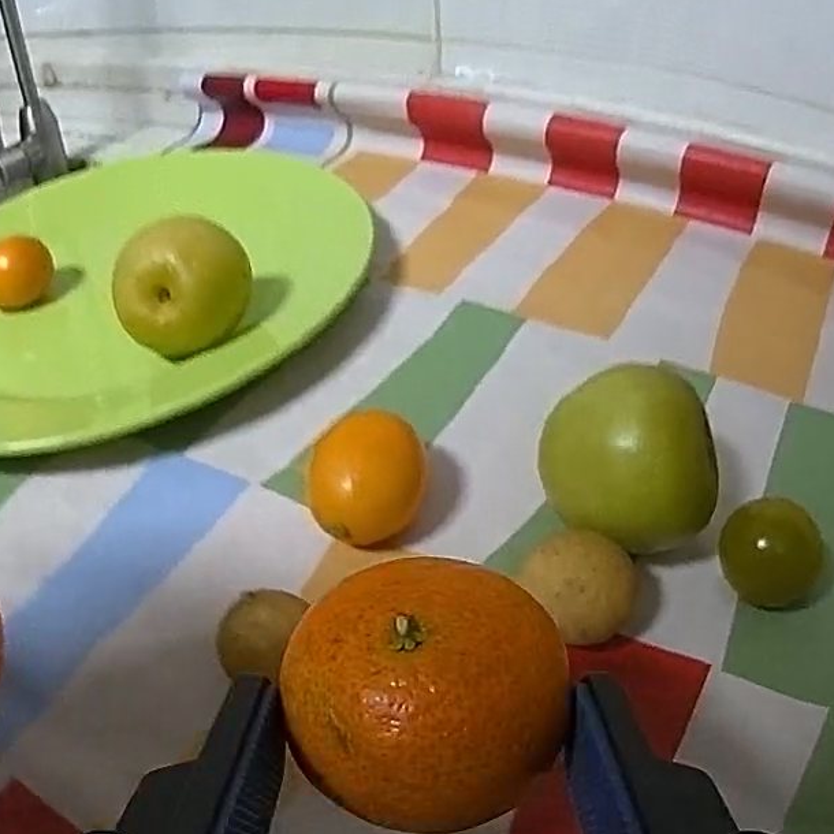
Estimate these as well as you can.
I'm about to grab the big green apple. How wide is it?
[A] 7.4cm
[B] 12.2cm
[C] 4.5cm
[C]

